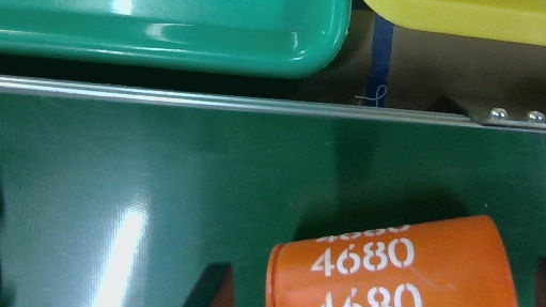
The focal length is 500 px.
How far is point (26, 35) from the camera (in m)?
0.232
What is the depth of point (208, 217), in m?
0.196
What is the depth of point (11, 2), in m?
0.254
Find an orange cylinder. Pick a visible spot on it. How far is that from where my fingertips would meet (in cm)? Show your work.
Where the fingertips would meet: at (380, 271), depth ≈ 16.0 cm
Orange cylinder: at (429, 285), depth ≈ 14.6 cm
Ahead = object depth - fingertip depth = 14.6 - 16.0 = -1.4 cm
Right of the fingertips ≈ 1.3 cm
Down from the fingertips ≈ -0.1 cm
Distance = √(ahead² + right² + down²) = √((-1.4)² + 1.3² + (-0.1)²) = 1.9 cm
